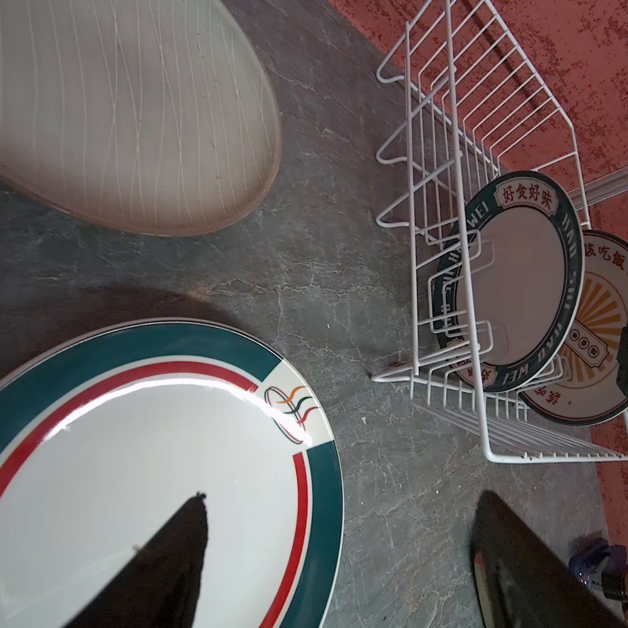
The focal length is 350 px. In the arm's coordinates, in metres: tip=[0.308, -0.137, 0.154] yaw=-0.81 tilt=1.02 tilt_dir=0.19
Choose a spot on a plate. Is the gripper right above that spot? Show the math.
Plate: pixel (163, 411)
Where the gripper would land: (179, 477)
Error right in the picture ≈ -0.014 m
Error up in the picture ≈ 0.031 m
Picture right, in the arm's axes = (cos(yaw), sin(yaw)) = (cos(-0.81), sin(-0.81)) = (0.689, -0.724)
Picture up, in the arm's axes = (-sin(yaw), cos(yaw)) = (0.724, 0.689)
Move = error right × picture right + error up × picture up = -0.014 × (0.689, -0.724) + 0.031 × (0.724, 0.689) = (0.013, 0.031) m
Goal = tip + move = (0.308, -0.137) + (0.013, 0.031) = (0.321, -0.106) m
Distance to move = √(0.013² + 0.031²) = 0.034 m
Lined up (within 0.02 m)? 0.034 ≥ 0.02, so no
